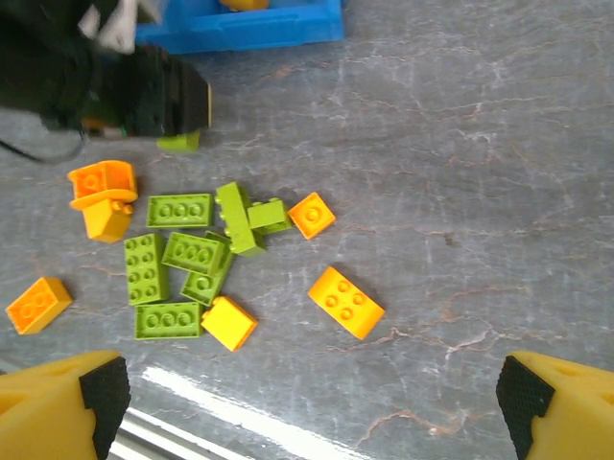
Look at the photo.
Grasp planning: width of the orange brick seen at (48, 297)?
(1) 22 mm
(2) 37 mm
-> (2)
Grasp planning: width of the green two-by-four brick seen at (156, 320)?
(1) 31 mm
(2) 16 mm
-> (1)
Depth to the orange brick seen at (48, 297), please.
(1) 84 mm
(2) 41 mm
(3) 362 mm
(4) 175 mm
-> (3)
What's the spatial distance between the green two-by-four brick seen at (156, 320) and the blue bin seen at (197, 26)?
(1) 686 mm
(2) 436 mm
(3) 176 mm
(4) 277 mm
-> (4)
